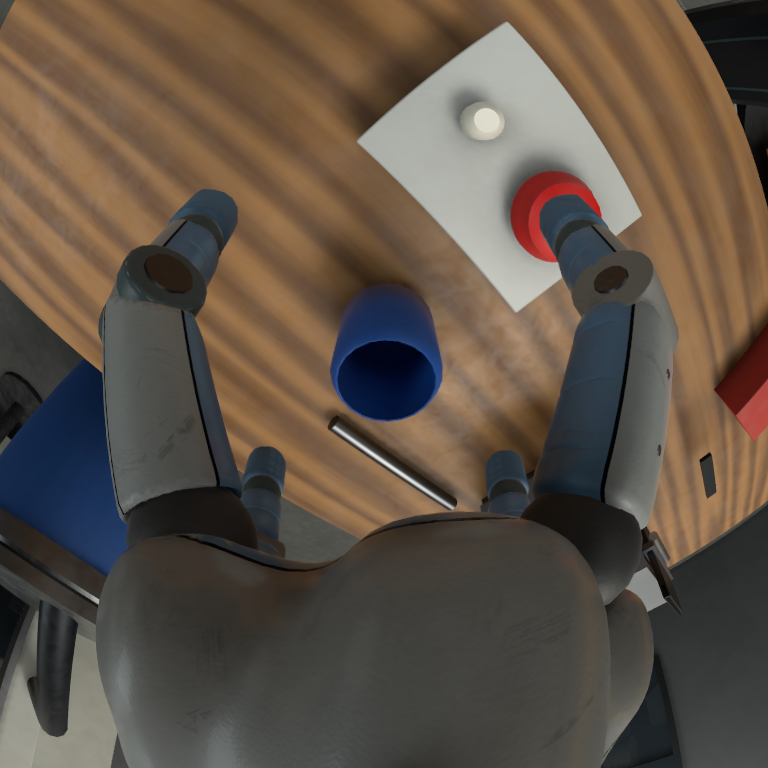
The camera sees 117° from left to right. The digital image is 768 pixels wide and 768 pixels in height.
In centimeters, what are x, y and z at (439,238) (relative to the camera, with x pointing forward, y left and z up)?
(30.6, -4.8, 12.6)

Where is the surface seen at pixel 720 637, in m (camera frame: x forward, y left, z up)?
(1.838, -3.046, -2.295)

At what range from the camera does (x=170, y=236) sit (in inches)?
3.12

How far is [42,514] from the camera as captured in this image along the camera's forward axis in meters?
0.563

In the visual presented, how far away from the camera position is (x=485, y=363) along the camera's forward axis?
382 millimetres

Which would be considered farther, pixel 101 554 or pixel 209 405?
pixel 101 554

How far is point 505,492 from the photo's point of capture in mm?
164

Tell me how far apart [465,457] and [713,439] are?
45.2 cm

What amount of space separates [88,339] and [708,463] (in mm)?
847

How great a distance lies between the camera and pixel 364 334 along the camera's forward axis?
0.258 m

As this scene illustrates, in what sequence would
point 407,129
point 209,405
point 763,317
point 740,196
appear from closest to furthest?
1. point 209,405
2. point 407,129
3. point 740,196
4. point 763,317

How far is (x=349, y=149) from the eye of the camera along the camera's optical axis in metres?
0.261

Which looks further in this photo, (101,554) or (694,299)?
(101,554)

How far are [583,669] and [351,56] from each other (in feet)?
1.120

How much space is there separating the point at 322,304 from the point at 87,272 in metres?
0.279

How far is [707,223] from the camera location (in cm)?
26.7

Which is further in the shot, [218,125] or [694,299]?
[694,299]

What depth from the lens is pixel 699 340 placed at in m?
0.352

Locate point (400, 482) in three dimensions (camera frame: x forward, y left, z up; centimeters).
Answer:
(49.8, -2.2, -13.4)

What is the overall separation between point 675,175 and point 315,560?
2.491 m

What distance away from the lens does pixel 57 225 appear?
0.278 meters

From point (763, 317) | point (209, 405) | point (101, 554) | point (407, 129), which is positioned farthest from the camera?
point (101, 554)

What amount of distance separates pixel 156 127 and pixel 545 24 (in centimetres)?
34.3
